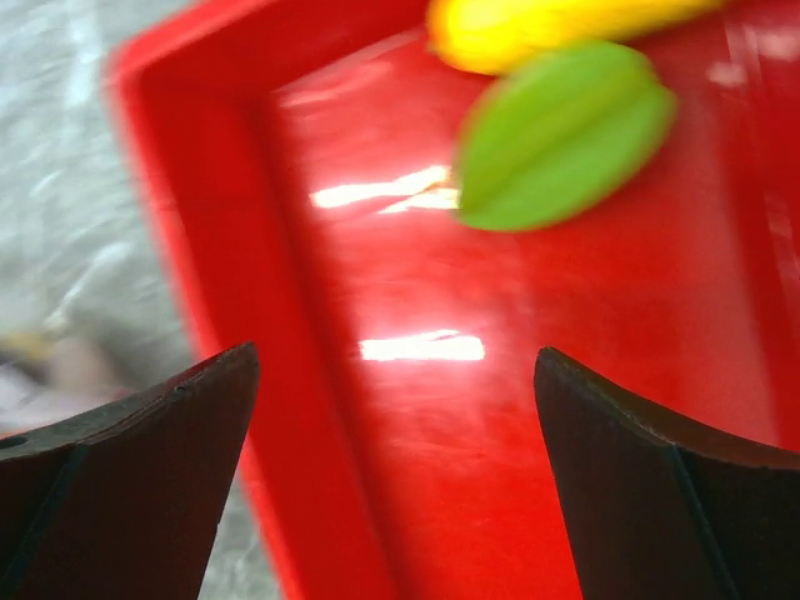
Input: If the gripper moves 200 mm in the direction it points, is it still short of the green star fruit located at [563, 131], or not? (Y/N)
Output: N
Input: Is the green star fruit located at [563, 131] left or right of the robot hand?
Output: right
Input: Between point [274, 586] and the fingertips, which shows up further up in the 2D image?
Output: the fingertips
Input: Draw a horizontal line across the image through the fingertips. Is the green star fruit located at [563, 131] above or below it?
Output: above
